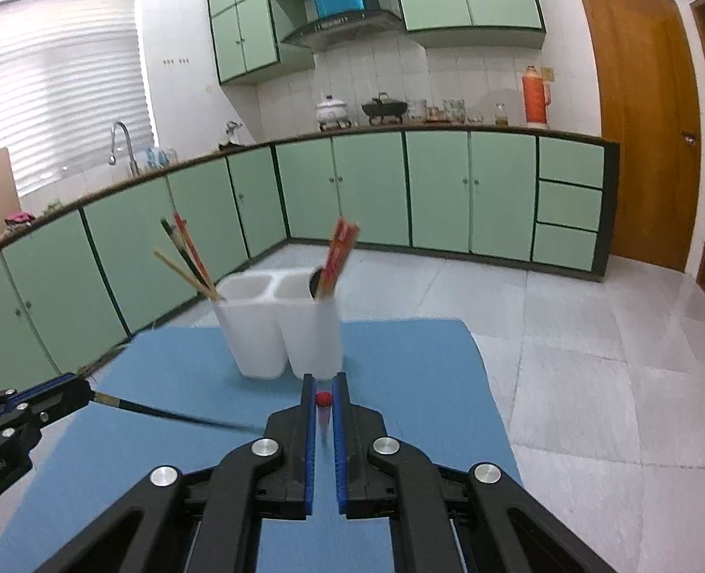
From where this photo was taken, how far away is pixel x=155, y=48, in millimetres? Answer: Roughly 1516 millimetres from the viewpoint.
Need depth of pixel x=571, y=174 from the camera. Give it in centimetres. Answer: 130.9 centimetres.
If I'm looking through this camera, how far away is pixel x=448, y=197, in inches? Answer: The depth is 67.2 inches.
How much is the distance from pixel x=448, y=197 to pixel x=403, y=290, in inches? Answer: Approximately 23.2 inches.
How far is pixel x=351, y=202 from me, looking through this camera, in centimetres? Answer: Somewhere near 200.9 centimetres.
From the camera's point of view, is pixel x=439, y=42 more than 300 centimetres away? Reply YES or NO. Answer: NO
